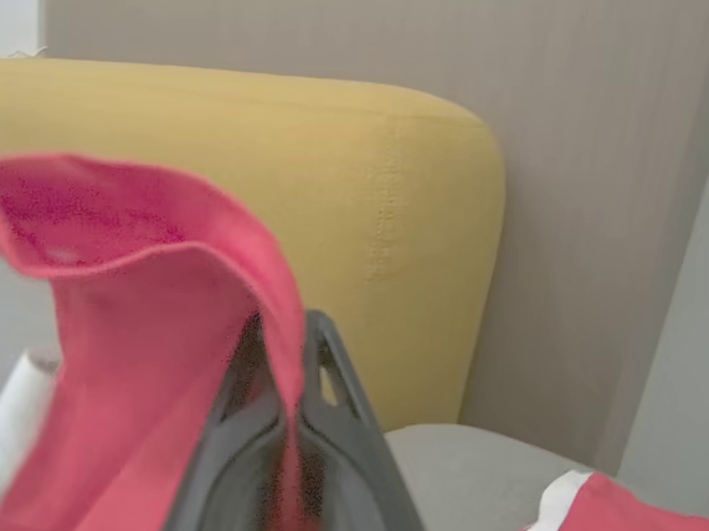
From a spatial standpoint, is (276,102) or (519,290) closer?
(276,102)

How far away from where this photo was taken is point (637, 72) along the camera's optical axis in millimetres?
760

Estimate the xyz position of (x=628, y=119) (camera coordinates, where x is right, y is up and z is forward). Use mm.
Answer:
(327, 175, 769)

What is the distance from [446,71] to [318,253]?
39.7cm

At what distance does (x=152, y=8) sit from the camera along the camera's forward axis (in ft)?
4.159

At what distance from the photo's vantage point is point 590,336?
2.689ft

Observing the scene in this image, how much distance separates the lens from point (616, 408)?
0.853m

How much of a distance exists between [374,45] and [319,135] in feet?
1.192

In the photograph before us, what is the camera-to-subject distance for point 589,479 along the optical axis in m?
0.444

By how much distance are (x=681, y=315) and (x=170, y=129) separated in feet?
2.685

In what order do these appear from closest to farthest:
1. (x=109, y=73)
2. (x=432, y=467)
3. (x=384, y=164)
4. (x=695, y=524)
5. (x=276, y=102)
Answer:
(x=695, y=524)
(x=432, y=467)
(x=384, y=164)
(x=276, y=102)
(x=109, y=73)

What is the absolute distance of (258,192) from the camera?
2.300 feet

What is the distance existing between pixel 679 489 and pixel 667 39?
699mm

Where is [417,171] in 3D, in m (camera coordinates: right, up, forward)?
(0.065, 0.098, 0.653)

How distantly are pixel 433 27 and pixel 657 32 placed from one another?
0.967ft

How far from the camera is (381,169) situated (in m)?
0.640

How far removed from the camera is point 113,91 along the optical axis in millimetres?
905

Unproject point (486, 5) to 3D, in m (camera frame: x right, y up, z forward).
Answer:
(0.178, 0.355, 0.859)

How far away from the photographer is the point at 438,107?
732 millimetres

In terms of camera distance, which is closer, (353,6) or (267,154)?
(267,154)

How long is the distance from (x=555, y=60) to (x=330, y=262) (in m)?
0.414

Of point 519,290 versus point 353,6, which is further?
point 353,6

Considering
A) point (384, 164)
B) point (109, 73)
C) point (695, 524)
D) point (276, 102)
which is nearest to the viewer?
point (695, 524)
